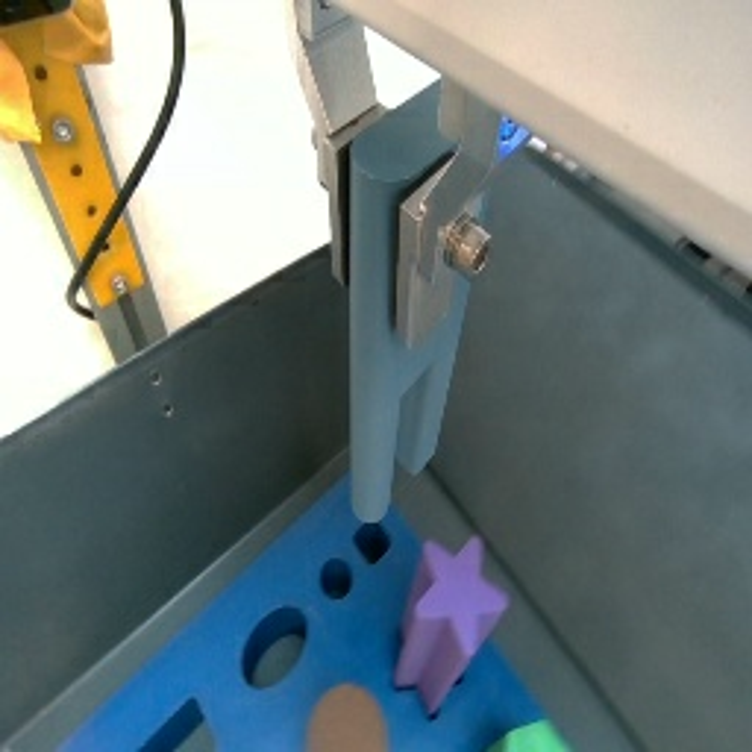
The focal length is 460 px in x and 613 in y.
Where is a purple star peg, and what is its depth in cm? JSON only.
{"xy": [450, 612], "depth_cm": 21.0}
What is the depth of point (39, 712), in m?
0.307
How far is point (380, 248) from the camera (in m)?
0.137
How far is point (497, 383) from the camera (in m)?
0.383
